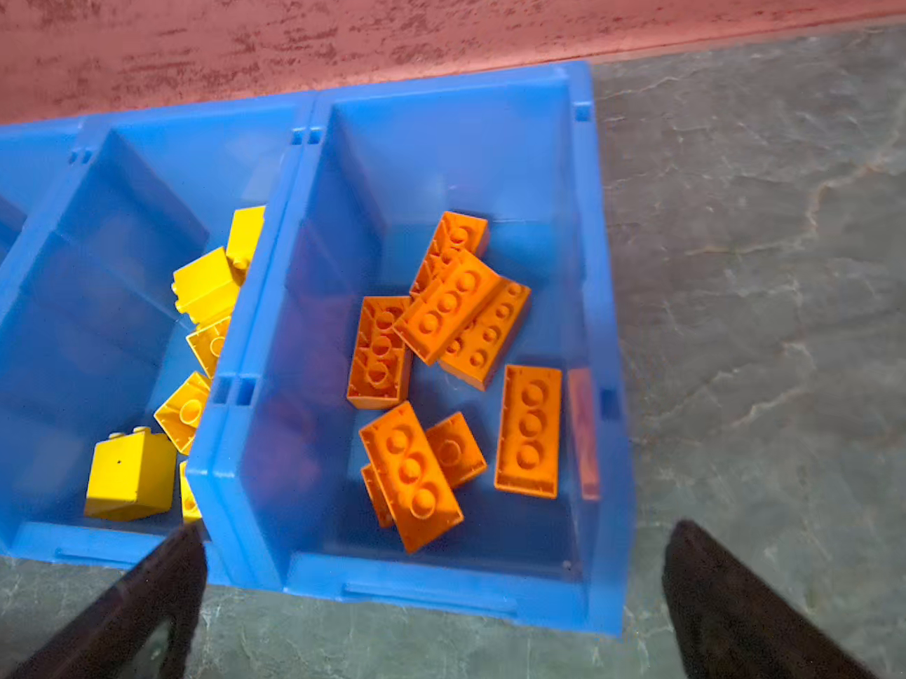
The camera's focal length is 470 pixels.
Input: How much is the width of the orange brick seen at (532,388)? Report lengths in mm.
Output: 32 millimetres or so.
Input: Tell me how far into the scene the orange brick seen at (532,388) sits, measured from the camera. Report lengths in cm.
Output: 27.1 centimetres, roughly.
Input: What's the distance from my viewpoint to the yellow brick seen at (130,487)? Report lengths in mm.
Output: The depth is 265 millimetres.
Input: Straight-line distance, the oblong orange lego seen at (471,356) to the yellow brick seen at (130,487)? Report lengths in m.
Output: approx 0.204 metres
